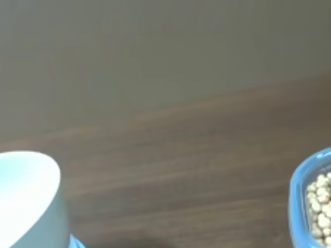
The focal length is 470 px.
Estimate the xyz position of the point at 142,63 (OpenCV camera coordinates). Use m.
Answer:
(-0.029, -0.080, 0.631)

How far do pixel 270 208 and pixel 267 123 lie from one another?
6.05 inches

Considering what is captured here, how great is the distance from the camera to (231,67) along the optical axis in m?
0.614

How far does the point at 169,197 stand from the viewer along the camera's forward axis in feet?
1.525

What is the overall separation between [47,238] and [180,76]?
0.358 meters

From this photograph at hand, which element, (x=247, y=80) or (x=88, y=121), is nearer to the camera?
(x=247, y=80)

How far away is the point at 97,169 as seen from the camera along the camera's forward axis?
0.562m

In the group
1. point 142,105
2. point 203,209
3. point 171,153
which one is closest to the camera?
point 203,209

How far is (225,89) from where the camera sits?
2.065 ft

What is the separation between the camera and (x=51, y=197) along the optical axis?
1.050 feet

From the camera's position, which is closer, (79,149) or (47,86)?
(79,149)

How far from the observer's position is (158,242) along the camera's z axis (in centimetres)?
41.0

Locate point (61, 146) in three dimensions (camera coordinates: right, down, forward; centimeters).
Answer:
(-13.6, 3.0, 65.3)

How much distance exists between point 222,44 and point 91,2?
0.568 feet

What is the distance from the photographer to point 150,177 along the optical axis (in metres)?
0.510

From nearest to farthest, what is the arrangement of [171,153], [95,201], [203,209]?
[203,209] < [95,201] < [171,153]

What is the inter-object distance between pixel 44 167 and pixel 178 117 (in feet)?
0.895

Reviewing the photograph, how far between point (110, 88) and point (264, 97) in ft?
0.692

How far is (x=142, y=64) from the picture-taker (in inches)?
24.90

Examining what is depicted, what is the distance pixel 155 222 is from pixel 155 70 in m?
0.254

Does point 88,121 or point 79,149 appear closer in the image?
point 79,149

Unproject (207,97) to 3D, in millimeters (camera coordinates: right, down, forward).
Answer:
(59, -37, 639)

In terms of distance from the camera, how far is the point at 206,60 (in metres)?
0.614
